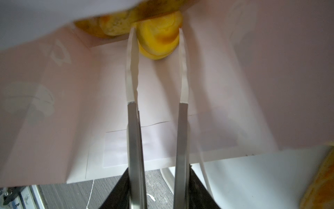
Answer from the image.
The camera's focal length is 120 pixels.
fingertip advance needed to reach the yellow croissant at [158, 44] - 0.09 meters
